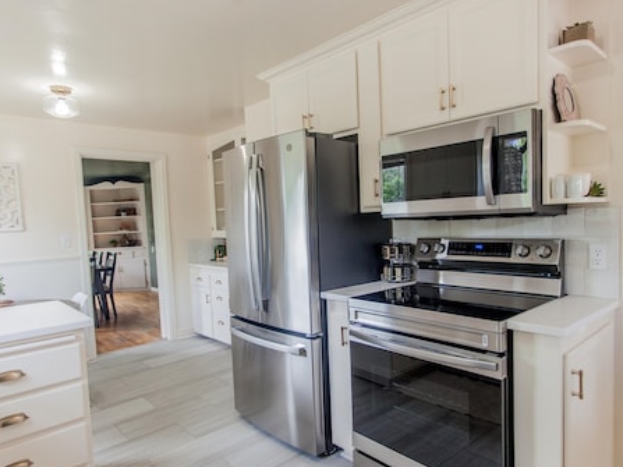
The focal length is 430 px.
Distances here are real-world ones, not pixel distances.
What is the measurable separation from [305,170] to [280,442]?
164 cm

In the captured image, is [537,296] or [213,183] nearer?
[537,296]

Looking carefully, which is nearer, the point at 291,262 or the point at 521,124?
the point at 521,124

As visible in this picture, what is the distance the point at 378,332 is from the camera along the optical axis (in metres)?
1.95

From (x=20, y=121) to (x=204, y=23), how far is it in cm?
274

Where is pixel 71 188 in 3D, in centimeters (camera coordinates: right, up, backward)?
(-236, 44, -430)

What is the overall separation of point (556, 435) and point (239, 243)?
6.17ft

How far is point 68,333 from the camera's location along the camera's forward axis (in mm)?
1812

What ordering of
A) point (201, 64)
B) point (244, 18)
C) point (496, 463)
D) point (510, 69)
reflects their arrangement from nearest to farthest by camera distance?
point (496, 463) → point (510, 69) → point (244, 18) → point (201, 64)

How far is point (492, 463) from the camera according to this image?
5.10ft

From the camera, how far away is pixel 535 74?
177cm

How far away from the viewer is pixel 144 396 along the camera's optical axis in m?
3.37

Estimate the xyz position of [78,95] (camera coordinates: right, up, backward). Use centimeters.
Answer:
(-184, 109, -347)

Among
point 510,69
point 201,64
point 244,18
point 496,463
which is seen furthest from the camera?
point 201,64

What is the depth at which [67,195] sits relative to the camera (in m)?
4.28

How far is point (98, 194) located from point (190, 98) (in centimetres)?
623

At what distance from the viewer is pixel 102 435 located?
276 centimetres

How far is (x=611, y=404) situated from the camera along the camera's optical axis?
1.81m

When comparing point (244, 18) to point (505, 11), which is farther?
point (244, 18)

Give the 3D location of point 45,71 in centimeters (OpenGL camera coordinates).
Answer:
(-176, 107, -291)

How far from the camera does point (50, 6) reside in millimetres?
2065

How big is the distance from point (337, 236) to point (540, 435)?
1.32m

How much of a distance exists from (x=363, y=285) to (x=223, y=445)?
129 centimetres
